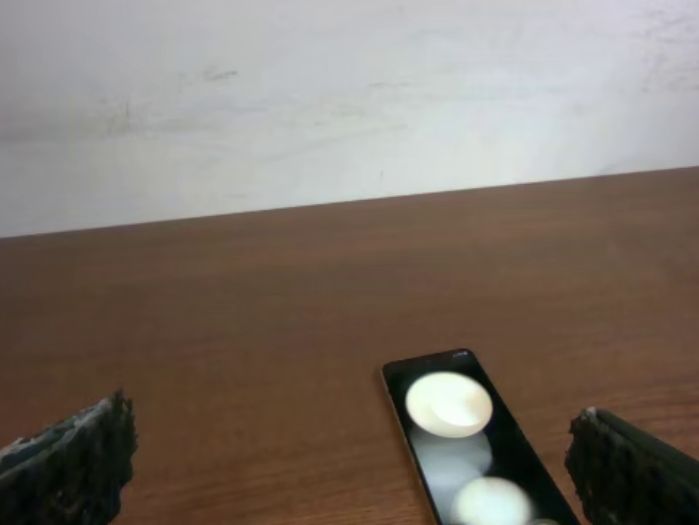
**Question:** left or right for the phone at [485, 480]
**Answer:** right

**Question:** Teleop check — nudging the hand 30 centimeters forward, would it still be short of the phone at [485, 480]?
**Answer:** No.

